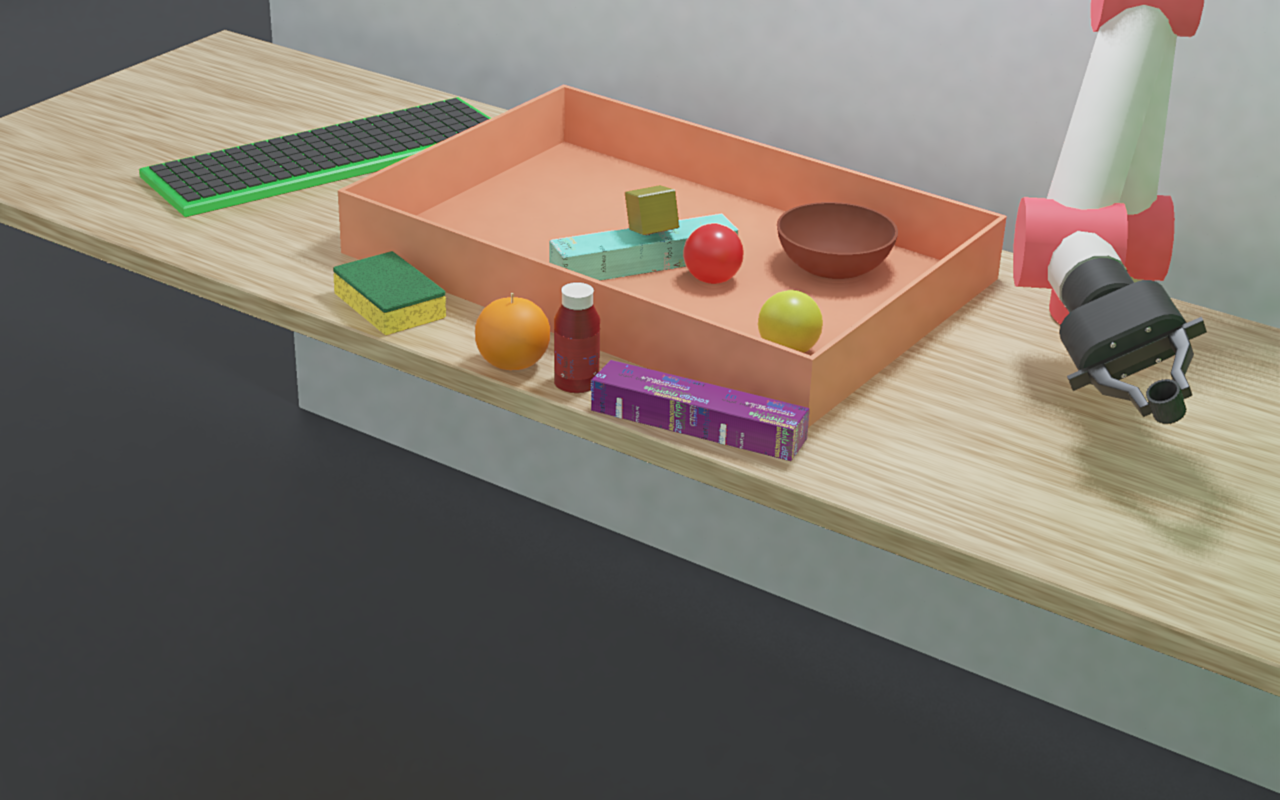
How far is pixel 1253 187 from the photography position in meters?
2.108

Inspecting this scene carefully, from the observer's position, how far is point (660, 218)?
6.838 feet

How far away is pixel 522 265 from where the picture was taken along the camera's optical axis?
1982mm

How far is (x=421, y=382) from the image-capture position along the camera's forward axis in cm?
297.1

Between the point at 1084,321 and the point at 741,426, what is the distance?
329mm

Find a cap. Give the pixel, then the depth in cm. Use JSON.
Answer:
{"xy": [1166, 401], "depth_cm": 169.3}

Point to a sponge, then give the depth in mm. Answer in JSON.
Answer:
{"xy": [389, 292], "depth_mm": 1994}

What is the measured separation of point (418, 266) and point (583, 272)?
6.93 inches

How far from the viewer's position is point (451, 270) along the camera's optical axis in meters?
2.047

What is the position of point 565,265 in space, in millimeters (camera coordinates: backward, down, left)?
(-2066, -143, 79)

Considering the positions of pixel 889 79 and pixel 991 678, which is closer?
pixel 889 79

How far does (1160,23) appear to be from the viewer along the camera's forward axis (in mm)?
1904

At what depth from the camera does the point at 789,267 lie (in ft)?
6.994

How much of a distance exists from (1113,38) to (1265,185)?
12.29 inches

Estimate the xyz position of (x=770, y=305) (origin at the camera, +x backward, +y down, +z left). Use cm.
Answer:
(-193.3, -9.4, -13.0)

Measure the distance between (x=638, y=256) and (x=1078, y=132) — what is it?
1.587 feet

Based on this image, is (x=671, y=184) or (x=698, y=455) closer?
(x=698, y=455)

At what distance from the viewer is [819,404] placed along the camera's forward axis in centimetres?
185.1

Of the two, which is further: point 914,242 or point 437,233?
point 914,242
